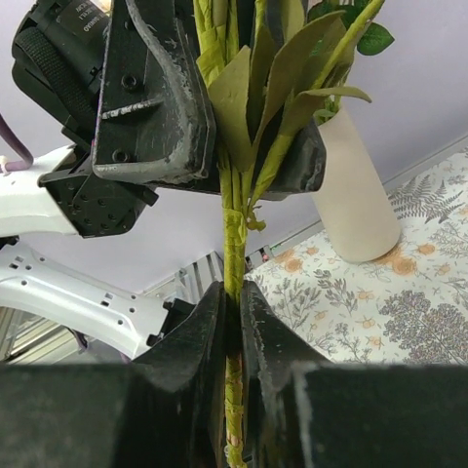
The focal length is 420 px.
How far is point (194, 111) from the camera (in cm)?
11.2
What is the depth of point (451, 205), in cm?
59.5
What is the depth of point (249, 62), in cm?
11.0
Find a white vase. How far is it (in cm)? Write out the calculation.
Location: (360, 219)
Opposite edges: (314, 203), (377, 176)
Size in pixels = sqrt((377 - 314)^2 + (203 - 176)^2) = 69 px
Physical size: about 8.6 cm
Depth = focal length * physical size / size in pixels = 420 * 8.6 / 69 = 52.3 cm
